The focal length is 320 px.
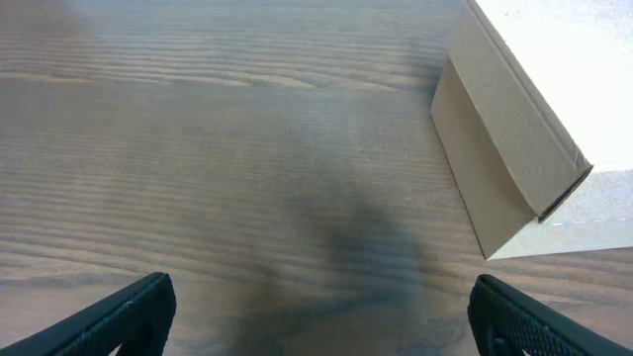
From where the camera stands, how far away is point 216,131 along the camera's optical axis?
0.266 metres

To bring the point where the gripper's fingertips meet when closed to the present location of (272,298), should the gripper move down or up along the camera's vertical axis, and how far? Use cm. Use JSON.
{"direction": "down", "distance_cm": 3.7}

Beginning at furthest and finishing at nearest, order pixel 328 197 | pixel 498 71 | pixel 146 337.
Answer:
pixel 328 197 → pixel 498 71 → pixel 146 337

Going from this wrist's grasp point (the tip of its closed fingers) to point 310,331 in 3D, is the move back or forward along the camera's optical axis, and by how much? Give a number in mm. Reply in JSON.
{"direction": "forward", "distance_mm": 85}

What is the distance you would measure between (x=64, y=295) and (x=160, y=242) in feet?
0.198

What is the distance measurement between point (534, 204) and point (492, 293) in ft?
0.272

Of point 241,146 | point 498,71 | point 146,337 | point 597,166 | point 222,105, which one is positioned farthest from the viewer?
point 222,105

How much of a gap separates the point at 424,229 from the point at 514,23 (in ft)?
0.422

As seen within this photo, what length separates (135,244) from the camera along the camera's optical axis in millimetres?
211

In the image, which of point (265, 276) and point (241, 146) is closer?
point (265, 276)

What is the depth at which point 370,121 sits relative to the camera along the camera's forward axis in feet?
0.884

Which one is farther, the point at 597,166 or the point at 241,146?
the point at 241,146

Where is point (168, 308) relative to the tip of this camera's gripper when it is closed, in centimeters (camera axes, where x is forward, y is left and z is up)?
(0.3, 4.5, -0.6)

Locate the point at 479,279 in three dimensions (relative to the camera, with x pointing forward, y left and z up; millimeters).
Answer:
(94, -47, -30)

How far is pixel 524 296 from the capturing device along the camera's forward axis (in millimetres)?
80

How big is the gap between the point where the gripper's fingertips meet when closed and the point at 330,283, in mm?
104

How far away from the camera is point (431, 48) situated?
32.4 centimetres

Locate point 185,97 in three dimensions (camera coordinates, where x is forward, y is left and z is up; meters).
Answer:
(0.290, 0.121, 0.074)

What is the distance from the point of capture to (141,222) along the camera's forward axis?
220 millimetres

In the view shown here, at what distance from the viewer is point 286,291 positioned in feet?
0.632

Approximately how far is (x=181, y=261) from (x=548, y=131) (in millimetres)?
210

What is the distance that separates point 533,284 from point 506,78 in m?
0.124

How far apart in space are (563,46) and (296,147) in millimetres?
174

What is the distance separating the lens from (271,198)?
0.229m

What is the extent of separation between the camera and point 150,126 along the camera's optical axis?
0.271 meters

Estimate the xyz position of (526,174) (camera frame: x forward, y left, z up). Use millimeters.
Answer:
(150, -98, 2)

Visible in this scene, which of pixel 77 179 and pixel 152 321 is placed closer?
pixel 152 321
